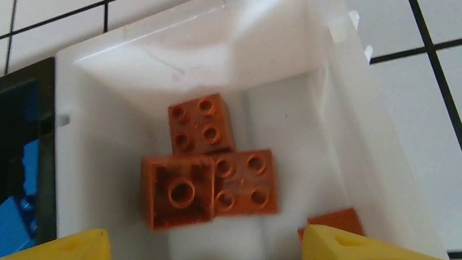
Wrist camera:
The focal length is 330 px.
Operator: In Hebrew reading order, which of the orange-brown lego located at x=200, y=121 or the blue lego located at x=2, y=234 would be read first?
Robot: the orange-brown lego
Operator: If the camera photo were rotated 360 degrees, which side of the blue lego located at x=2, y=234 would the orange-brown lego located at x=200, y=121 appear on: right or left?
Robot: right
Operator: Working up from the photo's lower edge, would the orange-brown lego located at x=200, y=121 be met sooner than the blue lego located at x=2, y=234?
Robot: no
